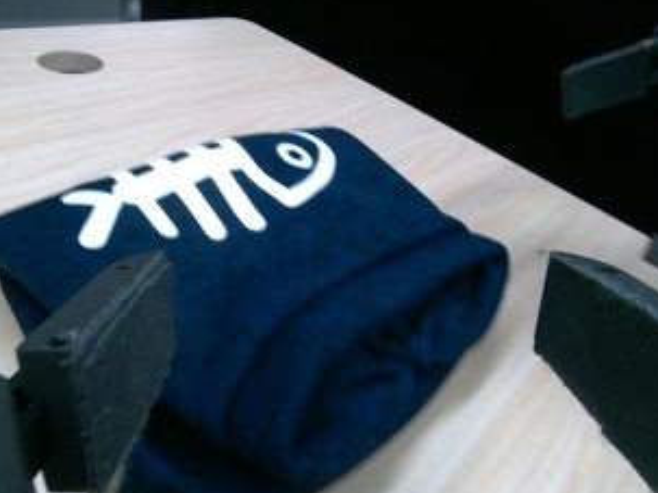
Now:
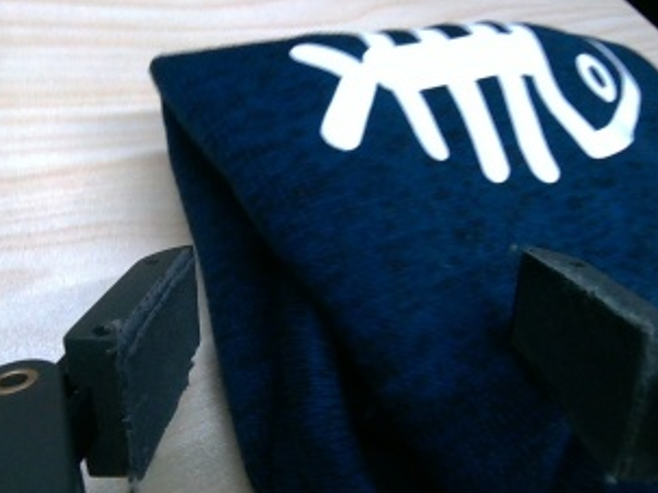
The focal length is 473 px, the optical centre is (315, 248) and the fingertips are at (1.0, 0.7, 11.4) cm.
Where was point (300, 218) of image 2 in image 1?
[67, 293]
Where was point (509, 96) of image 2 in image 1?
[221, 186]
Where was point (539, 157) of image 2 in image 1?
[250, 217]
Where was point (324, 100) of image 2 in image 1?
[81, 223]
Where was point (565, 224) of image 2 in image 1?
[271, 251]
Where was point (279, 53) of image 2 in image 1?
[52, 202]
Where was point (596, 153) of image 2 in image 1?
[292, 203]
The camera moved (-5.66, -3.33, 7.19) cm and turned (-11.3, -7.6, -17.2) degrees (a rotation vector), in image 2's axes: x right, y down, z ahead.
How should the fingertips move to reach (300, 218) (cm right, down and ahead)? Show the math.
In image 1: (67, 293)
Lens distortion: small
With the camera's turn undone = (67, 293) rotated by (11.3, 7.6, 17.2) degrees = (150, 138)
Parallax in x = 150 − 300 = -150 px
Pixels from centre = 150 − 315 = -165 px
Depth = (focal length × move right − pixels from centre × move ahead) / parallax = (473 × (-5.66) − (-165) × 7.19) / (-150) = (-2677.18 − (-1186.35)) / (-150) = -1490.83 / (-150) = 9.9 cm
Right of the camera = (x − centre x) × depth / focal length = (300 − 315) × 9.9 / 473 = -0.3 cm
Down from the camera = (y − centre y) × depth / focal length = (218 − 248) × 9.9 / 473 = -0.6 cm
From the fingertips = (right, down, depth) − fingertips = (-0.3, -0.6, 9.9) − (1.0, 0.7, 11.4) = (-1.3, -1.3, -1.5) cm
Would closing now pinch that exact spot? maybe
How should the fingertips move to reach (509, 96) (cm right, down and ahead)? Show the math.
In image 1: (221, 186)
Lens distortion: small
With the camera's turn undone = (221, 186) rotated by (11.3, 7.6, 17.2) degrees = (319, 73)
Parallax in x = 319 − 509 = -190 px
Pixels from centre = 319 − 315 = 4 px
Depth = (focal length × move right − pixels from centre × move ahead) / parallax = (473 × (-5.66) − 4 × 7.19) / (-190) = (-2677.18 − 28.76) / (-190) = -2705.94 / (-190) = 14.2 cm
Right of the camera = (x − centre x) × depth / focal length = (509 − 315) × 14.2 / 473 = 5.8 cm
Down from the camera = (y − centre y) × depth / focal length = (96 − 248) × 14.2 / 473 = -4.6 cm
From the fingertips = (right, down, depth) − fingertips = (5.8, -4.6, 14.2) − (1.0, 0.7, 11.4) = (4.8, -5.3, 2.8) cm
Would closing now pinch that exact spot? no
